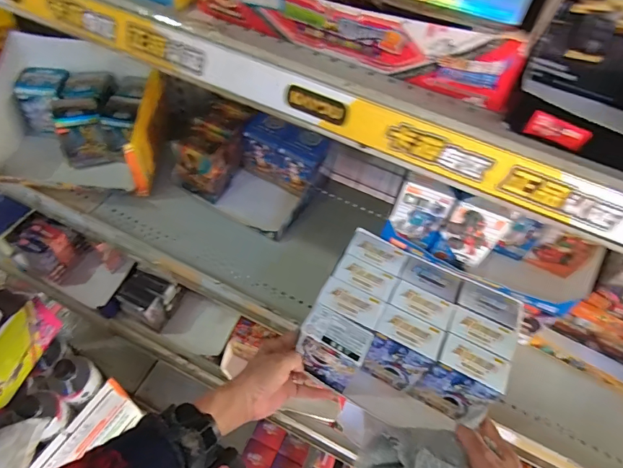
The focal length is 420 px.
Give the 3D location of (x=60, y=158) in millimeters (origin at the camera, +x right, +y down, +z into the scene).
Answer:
(-420, -126, 691)

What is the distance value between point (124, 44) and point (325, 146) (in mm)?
374

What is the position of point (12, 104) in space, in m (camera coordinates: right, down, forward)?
(-0.491, -0.213, 0.675)

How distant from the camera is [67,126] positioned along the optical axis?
647mm

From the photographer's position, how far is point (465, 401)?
0.49 metres

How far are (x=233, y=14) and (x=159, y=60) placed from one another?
0.07 metres

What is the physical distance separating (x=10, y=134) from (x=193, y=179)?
323 millimetres

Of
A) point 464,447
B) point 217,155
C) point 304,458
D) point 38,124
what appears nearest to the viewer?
point 464,447

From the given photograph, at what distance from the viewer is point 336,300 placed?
479 mm

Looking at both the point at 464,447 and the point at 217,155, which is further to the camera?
the point at 217,155

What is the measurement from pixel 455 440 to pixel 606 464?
23.1cm

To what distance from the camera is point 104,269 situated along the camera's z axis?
917 mm

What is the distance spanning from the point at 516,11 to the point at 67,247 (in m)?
0.90

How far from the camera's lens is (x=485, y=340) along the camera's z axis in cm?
47.8

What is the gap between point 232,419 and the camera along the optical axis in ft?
1.42

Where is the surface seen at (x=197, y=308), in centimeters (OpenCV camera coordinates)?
(-24.3, 15.7, 89.1)

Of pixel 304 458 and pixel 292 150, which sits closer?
pixel 292 150

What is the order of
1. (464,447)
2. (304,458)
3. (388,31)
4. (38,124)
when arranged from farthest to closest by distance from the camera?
(304,458), (38,124), (464,447), (388,31)

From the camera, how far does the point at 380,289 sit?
1.640 ft

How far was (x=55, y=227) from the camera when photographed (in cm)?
87.6

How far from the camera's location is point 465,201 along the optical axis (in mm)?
452

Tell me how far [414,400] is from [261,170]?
0.42m
